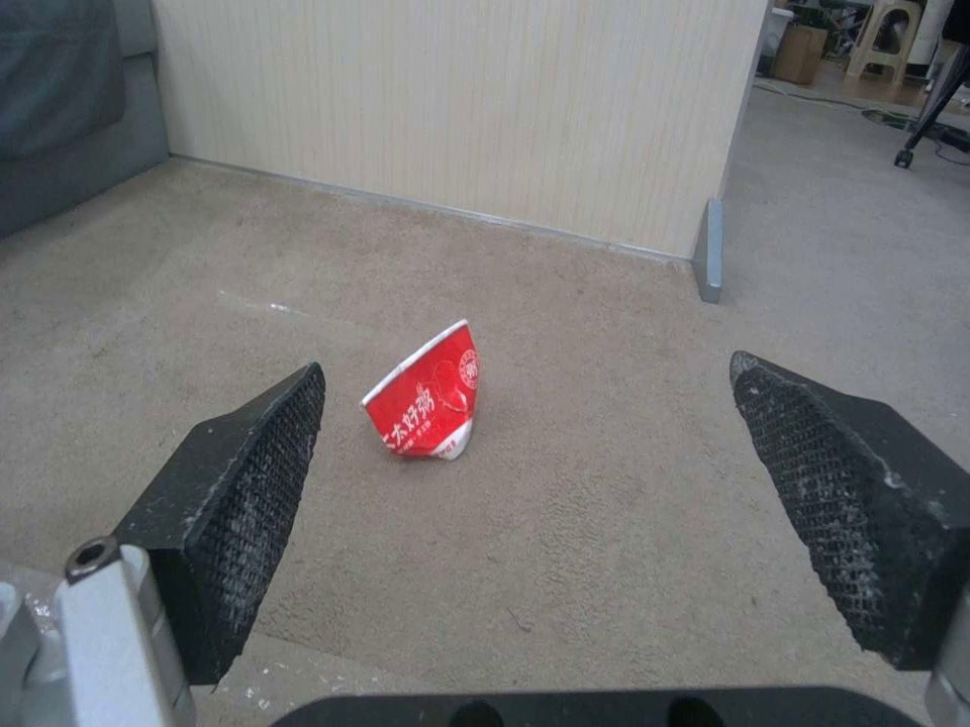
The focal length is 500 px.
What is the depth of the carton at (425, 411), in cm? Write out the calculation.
Actual size ≈ 13.3 cm
Edges: (383, 443), (478, 373)
Size in pixels = sqrt((478 - 383)^2 + (443 - 373)^2) = 118 px
Depth = focal length * actual size / size in pixels = 500 * 13.3 / 118 = 56.4 cm
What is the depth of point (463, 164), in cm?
104.8
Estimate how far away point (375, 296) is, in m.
0.817
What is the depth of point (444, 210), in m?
1.096
